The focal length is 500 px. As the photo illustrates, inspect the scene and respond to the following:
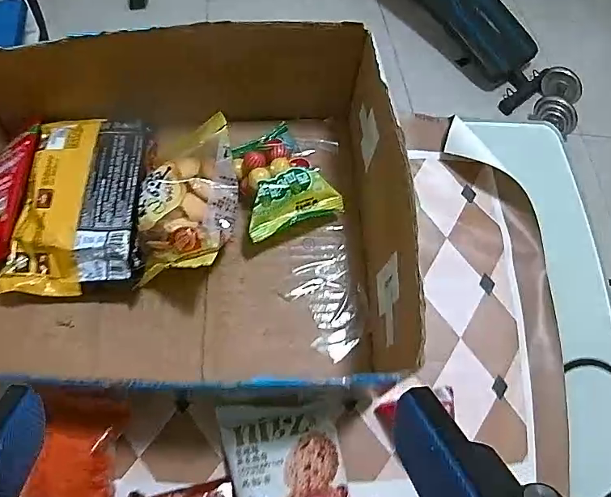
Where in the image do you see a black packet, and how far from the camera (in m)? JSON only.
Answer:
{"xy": [112, 201], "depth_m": 0.348}

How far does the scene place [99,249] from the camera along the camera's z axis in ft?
1.09

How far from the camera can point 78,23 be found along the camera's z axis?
58.61 inches

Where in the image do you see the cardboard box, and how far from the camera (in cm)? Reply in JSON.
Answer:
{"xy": [400, 226], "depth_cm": 30.0}

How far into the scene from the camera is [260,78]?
15.10 inches

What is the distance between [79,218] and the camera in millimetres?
338

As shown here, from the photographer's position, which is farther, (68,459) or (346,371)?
(346,371)

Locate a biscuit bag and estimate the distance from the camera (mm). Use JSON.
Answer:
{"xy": [185, 206], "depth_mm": 337}

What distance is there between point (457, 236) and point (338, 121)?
142 millimetres

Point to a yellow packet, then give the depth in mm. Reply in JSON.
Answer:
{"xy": [52, 210], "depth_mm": 336}

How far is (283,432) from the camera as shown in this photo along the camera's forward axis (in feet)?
1.04

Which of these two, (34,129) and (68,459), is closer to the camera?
(68,459)

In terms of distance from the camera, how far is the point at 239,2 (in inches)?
60.95

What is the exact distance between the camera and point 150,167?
14.95 inches

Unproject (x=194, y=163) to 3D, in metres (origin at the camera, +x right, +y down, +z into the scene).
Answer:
(-0.080, -0.062, 0.354)

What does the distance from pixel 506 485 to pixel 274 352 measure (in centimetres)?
27.6

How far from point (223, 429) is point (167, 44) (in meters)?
0.28

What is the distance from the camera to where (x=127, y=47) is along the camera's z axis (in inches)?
13.22

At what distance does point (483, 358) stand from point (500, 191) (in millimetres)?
149

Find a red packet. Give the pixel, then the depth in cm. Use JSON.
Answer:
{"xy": [3, 201], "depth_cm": 34.9}

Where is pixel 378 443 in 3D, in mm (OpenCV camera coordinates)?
(55, 137, 335)

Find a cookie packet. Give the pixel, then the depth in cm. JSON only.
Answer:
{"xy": [290, 473], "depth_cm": 30.2}
